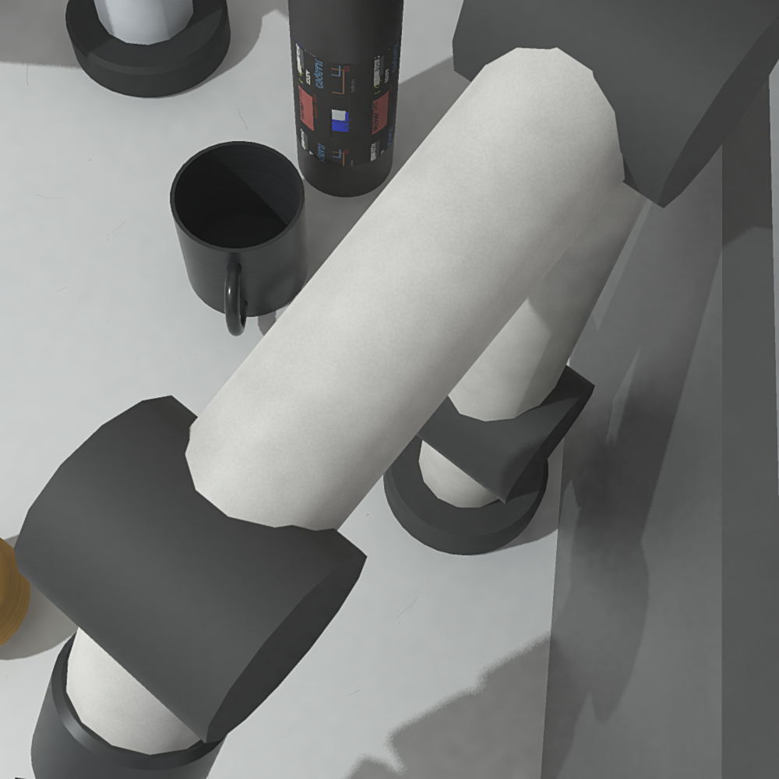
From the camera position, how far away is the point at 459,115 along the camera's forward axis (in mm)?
361

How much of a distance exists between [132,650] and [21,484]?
412mm

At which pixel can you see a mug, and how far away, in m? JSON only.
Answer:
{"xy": [241, 216], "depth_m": 0.815}

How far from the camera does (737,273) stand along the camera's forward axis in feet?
1.342

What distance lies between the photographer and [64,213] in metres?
0.814

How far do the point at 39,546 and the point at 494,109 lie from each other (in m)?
0.210

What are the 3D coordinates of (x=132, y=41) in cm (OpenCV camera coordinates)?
(-20.4, -27.6, 84.1)

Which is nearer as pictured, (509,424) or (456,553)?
(509,424)

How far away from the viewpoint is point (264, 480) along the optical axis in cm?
34.7

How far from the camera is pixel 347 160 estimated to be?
2.588 ft

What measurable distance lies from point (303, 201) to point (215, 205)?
10.2cm

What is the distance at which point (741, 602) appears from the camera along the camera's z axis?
0.355 m

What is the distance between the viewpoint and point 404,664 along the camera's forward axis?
682 millimetres

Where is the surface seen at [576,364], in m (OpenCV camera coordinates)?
(0.131, -0.018, 0.742)

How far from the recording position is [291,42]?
28.11 inches

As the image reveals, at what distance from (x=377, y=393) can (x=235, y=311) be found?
0.378 meters

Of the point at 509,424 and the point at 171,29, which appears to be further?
the point at 171,29

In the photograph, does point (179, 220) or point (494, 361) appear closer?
point (494, 361)
